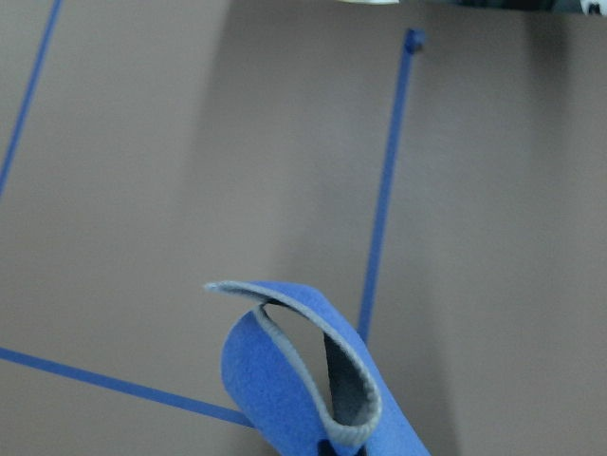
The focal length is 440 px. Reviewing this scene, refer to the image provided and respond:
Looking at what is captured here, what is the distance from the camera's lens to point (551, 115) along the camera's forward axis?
371mm

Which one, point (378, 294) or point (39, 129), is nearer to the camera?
point (378, 294)

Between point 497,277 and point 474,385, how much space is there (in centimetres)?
8.6

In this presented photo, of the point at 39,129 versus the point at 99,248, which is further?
the point at 39,129

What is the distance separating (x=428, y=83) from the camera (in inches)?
15.53

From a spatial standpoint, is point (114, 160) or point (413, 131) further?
point (114, 160)

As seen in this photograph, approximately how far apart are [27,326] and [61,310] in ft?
0.13

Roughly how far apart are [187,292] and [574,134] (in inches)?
14.16

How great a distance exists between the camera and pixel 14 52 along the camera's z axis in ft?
1.59

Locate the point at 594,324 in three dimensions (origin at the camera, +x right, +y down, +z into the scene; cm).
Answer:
(22.3, 7.5, 33.6)

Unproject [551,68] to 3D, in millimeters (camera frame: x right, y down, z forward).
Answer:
(213, -136, 377)

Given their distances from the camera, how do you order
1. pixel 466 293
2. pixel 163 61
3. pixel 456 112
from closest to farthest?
pixel 466 293 < pixel 456 112 < pixel 163 61

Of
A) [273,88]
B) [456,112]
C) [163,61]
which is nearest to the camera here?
[456,112]

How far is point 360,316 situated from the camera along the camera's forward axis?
368 millimetres

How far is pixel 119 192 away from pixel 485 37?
1.218 feet

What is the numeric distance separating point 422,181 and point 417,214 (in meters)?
0.03

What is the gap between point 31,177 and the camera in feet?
1.48

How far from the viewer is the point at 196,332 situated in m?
0.39

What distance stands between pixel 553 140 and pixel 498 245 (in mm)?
101

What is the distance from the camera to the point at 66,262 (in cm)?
42.5

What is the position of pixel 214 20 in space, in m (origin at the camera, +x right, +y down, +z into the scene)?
(-0.091, -0.210, 0.446)

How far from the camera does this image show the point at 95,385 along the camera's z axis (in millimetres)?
397

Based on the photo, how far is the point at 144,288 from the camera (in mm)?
406
